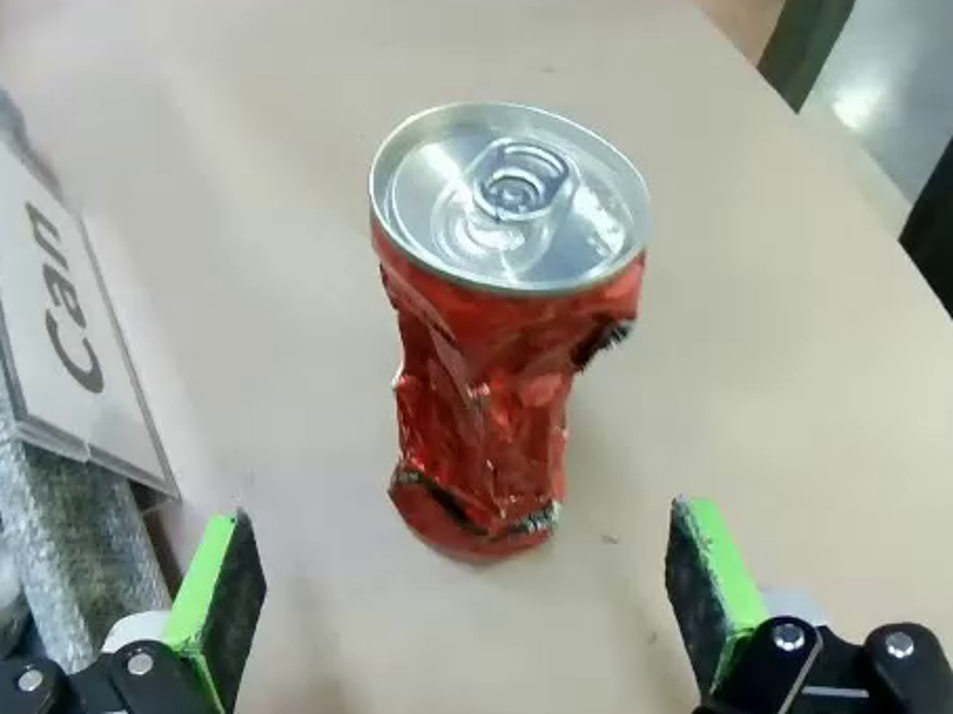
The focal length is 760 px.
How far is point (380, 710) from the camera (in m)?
0.193
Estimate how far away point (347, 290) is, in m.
0.252
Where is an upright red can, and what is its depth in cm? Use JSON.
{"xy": [504, 330], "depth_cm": 12.4}
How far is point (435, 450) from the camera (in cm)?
18.2
